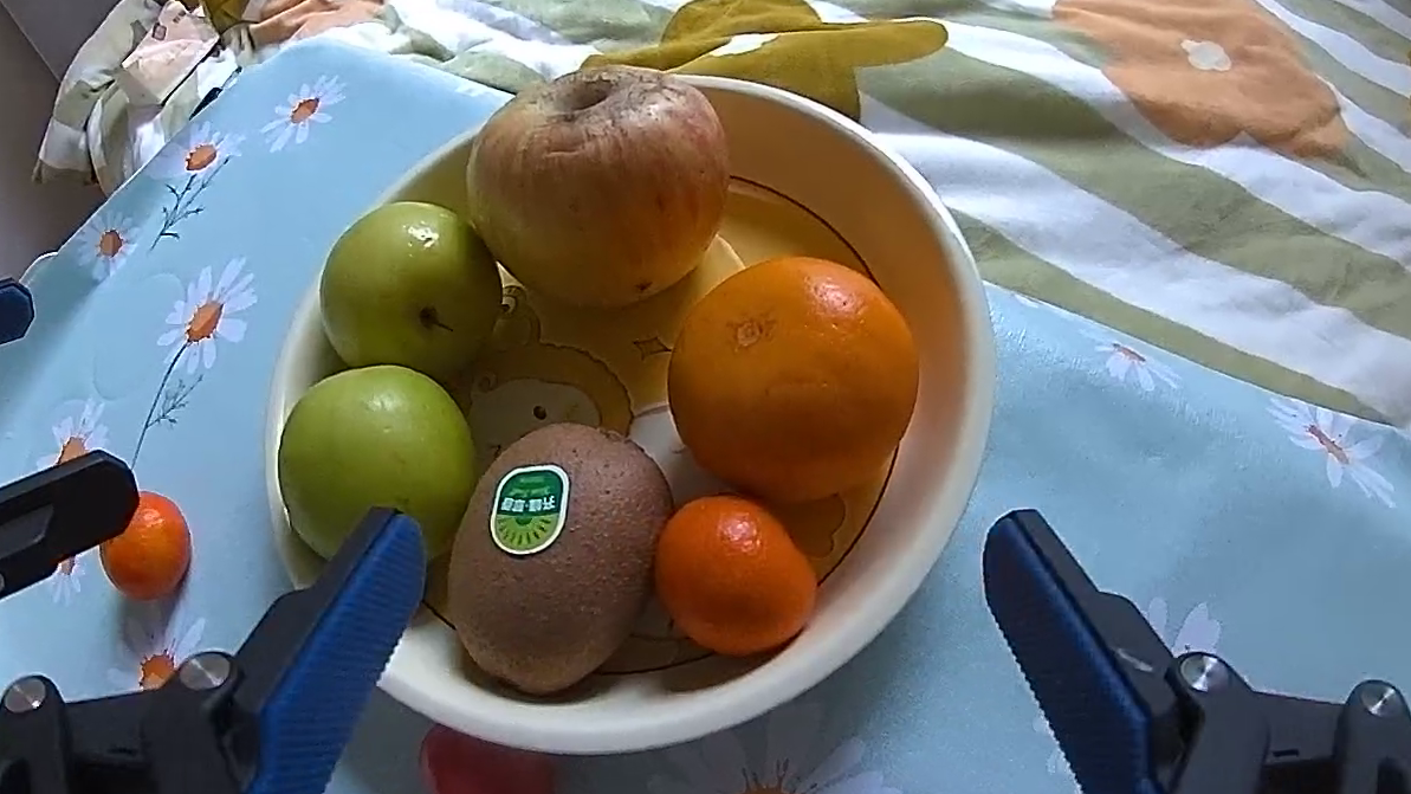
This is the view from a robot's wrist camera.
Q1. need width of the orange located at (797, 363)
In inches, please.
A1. 2.2 in

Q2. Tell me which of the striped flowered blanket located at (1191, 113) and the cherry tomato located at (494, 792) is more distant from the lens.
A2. The striped flowered blanket

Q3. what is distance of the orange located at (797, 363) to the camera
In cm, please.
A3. 14.9 cm

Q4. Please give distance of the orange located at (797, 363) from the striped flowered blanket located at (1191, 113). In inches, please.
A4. 19.6 in

